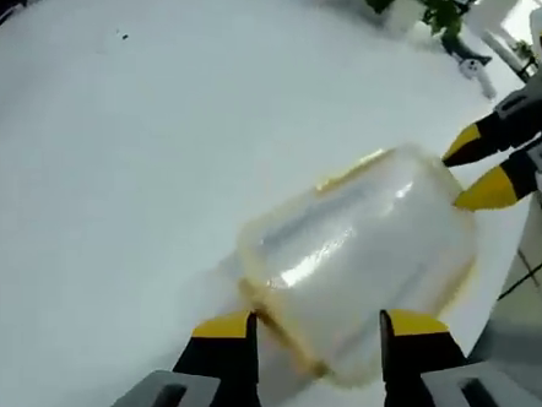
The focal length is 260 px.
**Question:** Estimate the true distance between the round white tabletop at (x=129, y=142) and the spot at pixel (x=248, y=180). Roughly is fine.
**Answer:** 0.12 meters.

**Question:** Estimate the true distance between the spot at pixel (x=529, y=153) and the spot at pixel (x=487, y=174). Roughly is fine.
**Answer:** 0.04 meters.

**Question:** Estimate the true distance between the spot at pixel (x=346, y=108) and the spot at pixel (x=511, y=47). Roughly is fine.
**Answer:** 4.31 meters.

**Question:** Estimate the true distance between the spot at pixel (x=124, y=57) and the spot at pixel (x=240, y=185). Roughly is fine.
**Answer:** 0.26 meters.

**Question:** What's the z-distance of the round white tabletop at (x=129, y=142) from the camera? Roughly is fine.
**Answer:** 0.22 meters.

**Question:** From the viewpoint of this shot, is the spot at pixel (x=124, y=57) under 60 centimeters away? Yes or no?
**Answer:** Yes.

